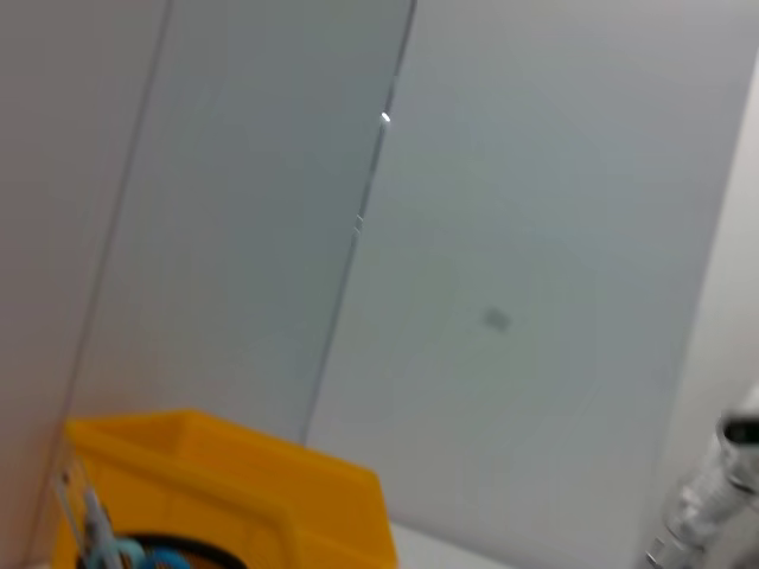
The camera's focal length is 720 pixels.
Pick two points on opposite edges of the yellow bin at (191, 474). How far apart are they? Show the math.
Physical span ≈ 23.5 cm
Edge pixels: (74, 450), (390, 535)
Span in the image = √((390 - 74)² + (535 - 450)²) = 327 px
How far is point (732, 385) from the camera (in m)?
2.36
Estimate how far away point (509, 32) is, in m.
0.87
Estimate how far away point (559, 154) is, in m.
0.84
